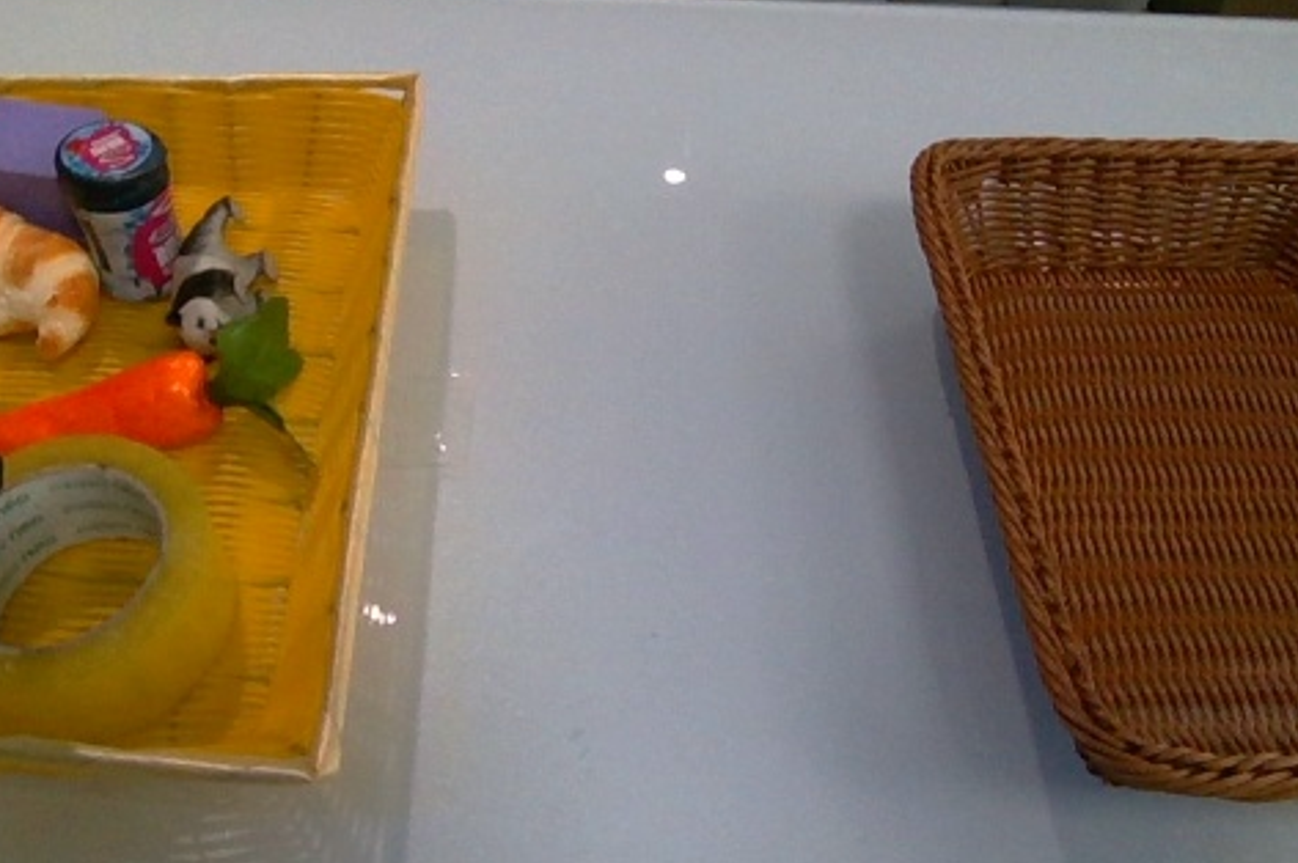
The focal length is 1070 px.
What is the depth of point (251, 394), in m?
0.489
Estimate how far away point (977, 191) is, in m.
0.566
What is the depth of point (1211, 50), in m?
0.748
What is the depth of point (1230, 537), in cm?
47.1
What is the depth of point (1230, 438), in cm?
50.7
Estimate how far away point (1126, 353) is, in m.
0.538
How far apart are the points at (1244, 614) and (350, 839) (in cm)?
37.2
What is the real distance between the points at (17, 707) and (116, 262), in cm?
25.0
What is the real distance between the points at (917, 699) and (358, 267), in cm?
32.9
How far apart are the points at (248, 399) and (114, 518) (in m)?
0.078
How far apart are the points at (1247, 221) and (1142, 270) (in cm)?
6.7
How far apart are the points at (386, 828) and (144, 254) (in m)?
0.322
